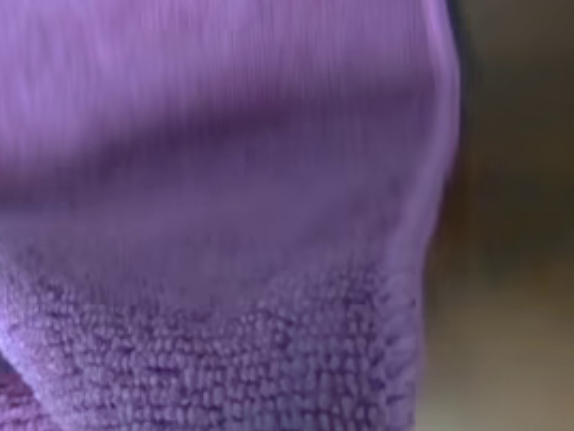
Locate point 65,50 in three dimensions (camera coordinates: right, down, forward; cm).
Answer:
(-5.9, -4.4, 18.2)

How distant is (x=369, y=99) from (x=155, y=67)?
2.14 inches

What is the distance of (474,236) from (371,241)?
27mm

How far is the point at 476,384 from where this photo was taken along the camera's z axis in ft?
0.511

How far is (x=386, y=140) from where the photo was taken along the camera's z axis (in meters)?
0.161

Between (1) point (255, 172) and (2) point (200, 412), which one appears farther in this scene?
(1) point (255, 172)

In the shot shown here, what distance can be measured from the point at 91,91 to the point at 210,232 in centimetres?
5.6

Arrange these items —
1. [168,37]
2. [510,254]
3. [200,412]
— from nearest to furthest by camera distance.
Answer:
[200,412], [510,254], [168,37]

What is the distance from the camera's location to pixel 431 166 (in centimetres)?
15.7

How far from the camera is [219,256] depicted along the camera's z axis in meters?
0.148

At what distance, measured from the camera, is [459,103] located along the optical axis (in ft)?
0.519

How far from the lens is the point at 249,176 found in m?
0.167

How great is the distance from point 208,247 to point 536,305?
0.071 meters

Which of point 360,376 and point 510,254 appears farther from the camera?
point 510,254

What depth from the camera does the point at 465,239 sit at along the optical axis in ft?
0.516

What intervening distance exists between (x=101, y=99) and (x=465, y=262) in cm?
9.9

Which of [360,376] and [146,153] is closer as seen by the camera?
[360,376]

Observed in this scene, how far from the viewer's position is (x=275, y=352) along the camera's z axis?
0.095m

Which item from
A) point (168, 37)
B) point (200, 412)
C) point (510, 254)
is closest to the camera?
point (200, 412)

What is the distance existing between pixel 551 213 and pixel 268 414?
9.1cm

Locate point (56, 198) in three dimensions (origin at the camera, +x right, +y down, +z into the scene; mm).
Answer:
(-61, -5, 180)

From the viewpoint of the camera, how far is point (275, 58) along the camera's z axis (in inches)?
6.65

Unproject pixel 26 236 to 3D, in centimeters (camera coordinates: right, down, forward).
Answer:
(-6.3, 0.5, 16.3)
